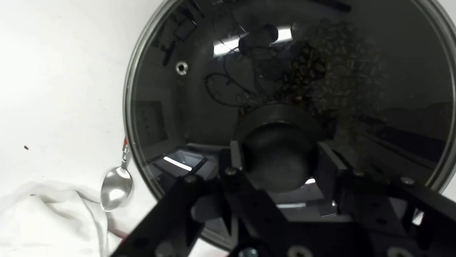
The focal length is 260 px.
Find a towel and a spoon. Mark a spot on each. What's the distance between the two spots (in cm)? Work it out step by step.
Towel: pixel (54, 223), depth ~ 38.4 cm
Spoon: pixel (118, 182), depth ~ 37.1 cm
Gap across the image ~ 11.7 cm
Depth gap = 38.4 - 37.1 = 1.3 cm
Straight-line distance = sqrt(gap across the image**2 + depth gap**2) = sqrt(11.7**2 + 1.3**2) = 11.8 cm
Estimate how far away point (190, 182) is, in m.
0.116
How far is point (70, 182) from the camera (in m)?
0.388
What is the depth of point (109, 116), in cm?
34.1
